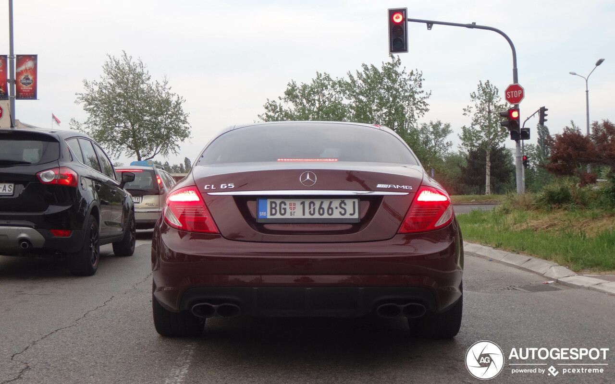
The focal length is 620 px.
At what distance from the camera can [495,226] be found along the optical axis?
1207cm

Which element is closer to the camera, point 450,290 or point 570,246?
point 450,290

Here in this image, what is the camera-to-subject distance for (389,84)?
214ft

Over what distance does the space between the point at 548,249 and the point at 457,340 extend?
4.72m

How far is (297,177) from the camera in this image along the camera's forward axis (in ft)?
11.3

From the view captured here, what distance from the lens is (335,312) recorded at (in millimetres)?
3365

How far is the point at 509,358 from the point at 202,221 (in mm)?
2076

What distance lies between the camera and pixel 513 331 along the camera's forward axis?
454 centimetres

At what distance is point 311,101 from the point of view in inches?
3140

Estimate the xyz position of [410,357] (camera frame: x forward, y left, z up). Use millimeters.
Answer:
(3795, -632, -1020)

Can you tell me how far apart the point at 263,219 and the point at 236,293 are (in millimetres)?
424

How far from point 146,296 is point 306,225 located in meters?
3.02

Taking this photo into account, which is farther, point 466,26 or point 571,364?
point 466,26

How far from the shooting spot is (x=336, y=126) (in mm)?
4629

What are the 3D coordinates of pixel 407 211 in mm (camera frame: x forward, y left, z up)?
(3432, -556, -108)

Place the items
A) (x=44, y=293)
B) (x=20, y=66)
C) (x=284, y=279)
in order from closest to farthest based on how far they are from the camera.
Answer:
(x=284, y=279) → (x=44, y=293) → (x=20, y=66)

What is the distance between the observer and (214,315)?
3.50 metres

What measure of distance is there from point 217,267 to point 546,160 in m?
10.6

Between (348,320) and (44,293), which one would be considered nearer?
(348,320)

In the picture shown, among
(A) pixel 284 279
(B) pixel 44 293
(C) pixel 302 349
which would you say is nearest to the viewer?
(A) pixel 284 279

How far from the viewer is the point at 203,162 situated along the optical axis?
406 cm

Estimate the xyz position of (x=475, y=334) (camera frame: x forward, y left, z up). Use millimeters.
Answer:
(4387, -1196, -1018)

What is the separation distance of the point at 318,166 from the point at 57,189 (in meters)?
4.14
